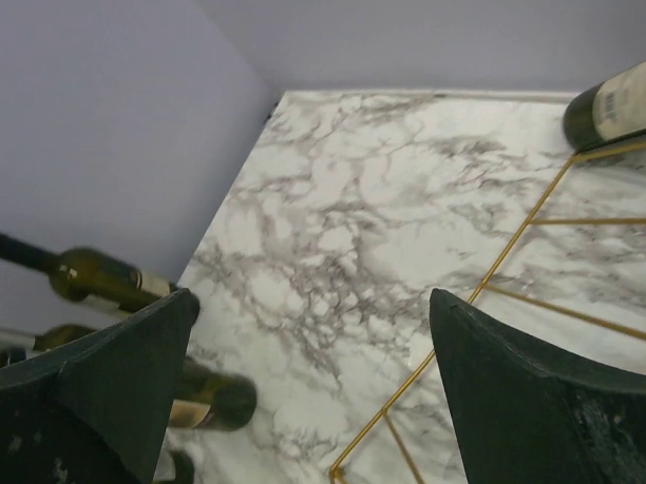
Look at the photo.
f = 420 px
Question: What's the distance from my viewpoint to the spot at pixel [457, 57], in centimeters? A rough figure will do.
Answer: about 54 cm

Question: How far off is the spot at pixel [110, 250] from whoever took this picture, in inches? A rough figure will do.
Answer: about 26 in

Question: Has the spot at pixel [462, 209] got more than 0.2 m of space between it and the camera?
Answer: yes

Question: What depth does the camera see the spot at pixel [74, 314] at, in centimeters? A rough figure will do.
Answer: about 63 cm

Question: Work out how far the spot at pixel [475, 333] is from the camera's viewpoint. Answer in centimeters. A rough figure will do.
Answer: about 10 cm

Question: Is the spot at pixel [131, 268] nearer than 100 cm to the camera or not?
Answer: yes

